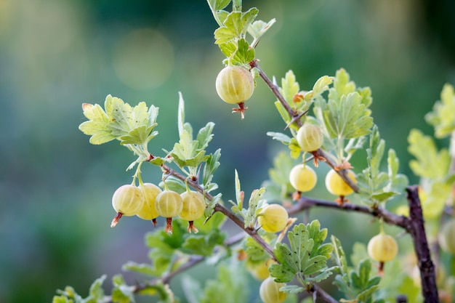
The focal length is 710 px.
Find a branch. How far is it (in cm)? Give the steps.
Pixel: (300, 123)
Edges: (252, 61), (355, 192)
Apparent size = √((355 - 252)² + (192 - 61)²) = 167 px
Real size ≈ 8.5 cm
Distance = focal length · real size / apparent size = 710 · 8.5 / 167 = 36.1 cm
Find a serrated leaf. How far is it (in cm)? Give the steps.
Pixel: (119, 122)
Edges: (79, 125), (155, 123)
Apparent size = √((155 - 79)² + (125 - 123)²) = 76 px
Real size ≈ 3.7 cm
Distance = focal length · real size / apparent size = 710 · 3.7 / 76 = 34.6 cm
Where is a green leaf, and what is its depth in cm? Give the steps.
Pixel: (378, 178)
Edges: (375, 125), (381, 201)
Apparent size = √((381 - 375)² + (201 - 125)²) = 76 px
Real size ≈ 4.3 cm
Distance = focal length · real size / apparent size = 710 · 4.3 / 76 = 40.2 cm
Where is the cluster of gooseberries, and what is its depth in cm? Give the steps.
Pixel: (158, 204)
Edges: (112, 200), (205, 208)
Apparent size = √((205 - 112)² + (208 - 200)²) = 93 px
Real size ≈ 4.5 cm
Distance = focal length · real size / apparent size = 710 · 4.5 / 93 = 34.4 cm
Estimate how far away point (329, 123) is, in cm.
39.8
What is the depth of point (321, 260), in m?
0.347
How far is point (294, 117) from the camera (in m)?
0.376
